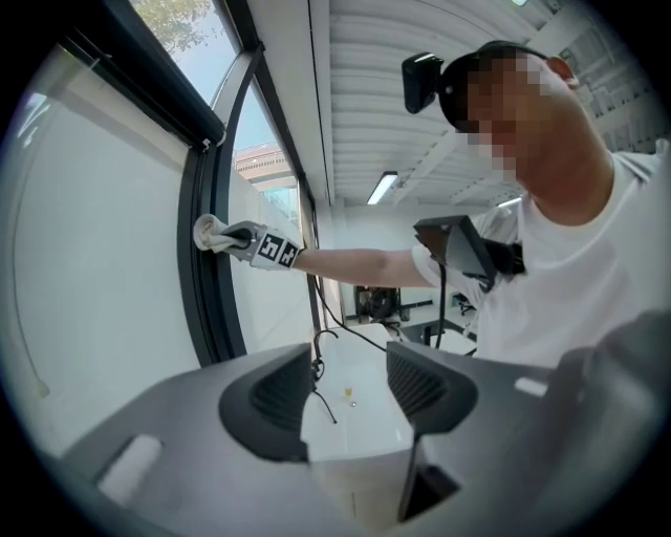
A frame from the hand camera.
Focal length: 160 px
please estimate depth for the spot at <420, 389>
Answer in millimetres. 71 mm
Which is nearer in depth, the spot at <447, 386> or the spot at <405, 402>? The spot at <447, 386>
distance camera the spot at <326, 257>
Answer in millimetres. 377 mm
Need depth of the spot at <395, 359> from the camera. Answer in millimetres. 98 mm
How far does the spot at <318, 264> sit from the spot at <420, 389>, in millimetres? 327 mm
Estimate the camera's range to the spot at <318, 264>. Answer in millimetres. 375 mm
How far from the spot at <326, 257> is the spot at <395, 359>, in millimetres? 300 mm
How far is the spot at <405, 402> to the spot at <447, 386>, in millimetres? 51 mm
